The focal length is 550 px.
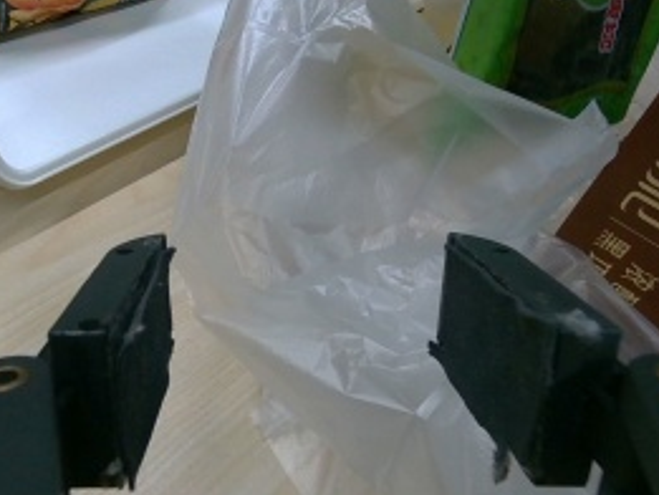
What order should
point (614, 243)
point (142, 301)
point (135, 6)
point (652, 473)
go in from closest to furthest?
point (652, 473)
point (142, 301)
point (614, 243)
point (135, 6)

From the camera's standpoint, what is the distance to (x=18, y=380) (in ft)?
0.210

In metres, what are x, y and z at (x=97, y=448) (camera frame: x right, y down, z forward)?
(-0.031, 0.027, 0.071)

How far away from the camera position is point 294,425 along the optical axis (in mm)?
193

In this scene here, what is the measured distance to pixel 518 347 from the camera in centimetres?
7.9

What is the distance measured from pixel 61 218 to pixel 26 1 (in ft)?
0.499

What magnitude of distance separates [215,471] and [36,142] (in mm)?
188

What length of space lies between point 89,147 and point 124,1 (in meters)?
0.172

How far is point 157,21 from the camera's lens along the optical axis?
35.6cm

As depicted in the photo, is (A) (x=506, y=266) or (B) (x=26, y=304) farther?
(B) (x=26, y=304)

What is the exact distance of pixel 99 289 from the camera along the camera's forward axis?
7.8 centimetres

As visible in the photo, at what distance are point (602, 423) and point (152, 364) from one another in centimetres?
6.3

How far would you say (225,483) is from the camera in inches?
7.05

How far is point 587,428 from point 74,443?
0.067 metres

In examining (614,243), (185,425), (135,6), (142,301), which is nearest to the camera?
(142,301)

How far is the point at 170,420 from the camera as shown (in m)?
0.188

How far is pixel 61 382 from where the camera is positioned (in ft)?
0.223

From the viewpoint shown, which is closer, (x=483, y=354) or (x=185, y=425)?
(x=483, y=354)

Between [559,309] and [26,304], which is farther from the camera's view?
[26,304]

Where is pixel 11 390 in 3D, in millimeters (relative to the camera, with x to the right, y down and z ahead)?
(-38, 17, 62)

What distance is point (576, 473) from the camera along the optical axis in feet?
0.262

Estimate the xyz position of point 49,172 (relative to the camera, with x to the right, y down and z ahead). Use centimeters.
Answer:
(-12.0, -3.2, 22.2)
